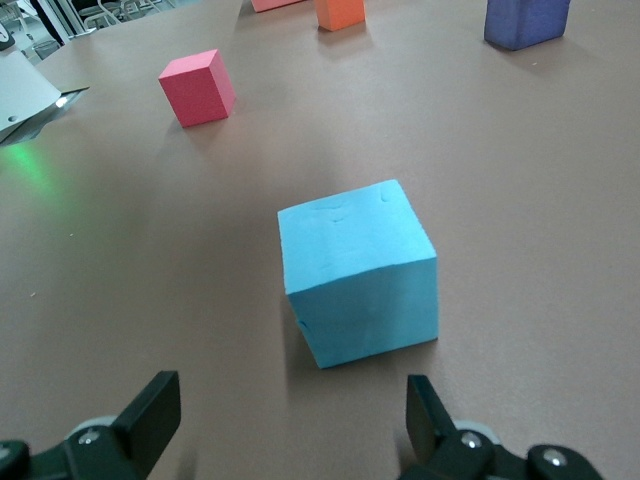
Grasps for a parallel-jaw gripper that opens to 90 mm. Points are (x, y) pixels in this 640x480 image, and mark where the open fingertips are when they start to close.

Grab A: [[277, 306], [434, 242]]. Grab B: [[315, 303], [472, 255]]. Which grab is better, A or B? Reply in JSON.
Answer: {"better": "A", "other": "finger_hits_object"}

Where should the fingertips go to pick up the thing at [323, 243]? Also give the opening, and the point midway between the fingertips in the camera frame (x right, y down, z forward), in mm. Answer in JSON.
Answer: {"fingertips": [[276, 295], [440, 252]], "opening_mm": 86, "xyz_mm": [18, 17, 197]}

